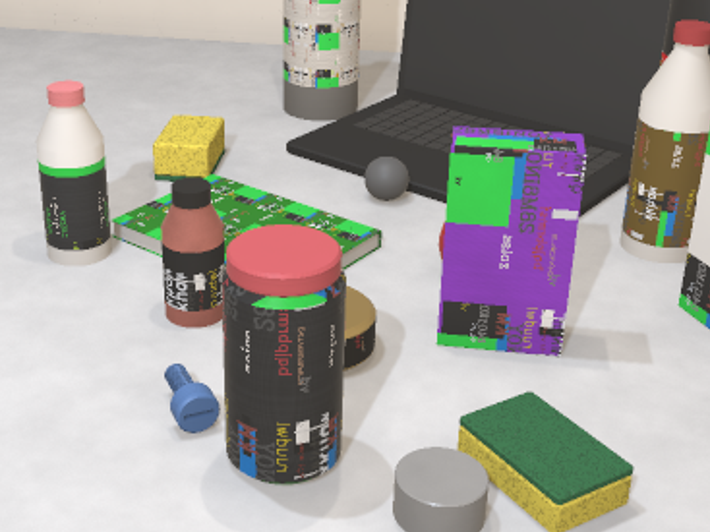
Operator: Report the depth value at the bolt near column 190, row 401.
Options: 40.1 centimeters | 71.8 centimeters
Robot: 71.8 centimeters
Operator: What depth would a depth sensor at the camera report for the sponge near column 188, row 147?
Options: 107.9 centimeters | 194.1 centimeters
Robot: 107.9 centimeters
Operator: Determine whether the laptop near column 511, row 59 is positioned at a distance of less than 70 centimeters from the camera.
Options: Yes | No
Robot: No
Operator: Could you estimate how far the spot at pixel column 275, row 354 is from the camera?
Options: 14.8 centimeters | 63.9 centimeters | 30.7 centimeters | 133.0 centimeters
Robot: 63.9 centimeters
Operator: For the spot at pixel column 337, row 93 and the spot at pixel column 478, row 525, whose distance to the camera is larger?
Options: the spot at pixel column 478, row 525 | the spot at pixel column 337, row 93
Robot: the spot at pixel column 337, row 93
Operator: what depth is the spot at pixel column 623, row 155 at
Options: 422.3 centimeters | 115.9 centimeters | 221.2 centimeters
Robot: 115.9 centimeters
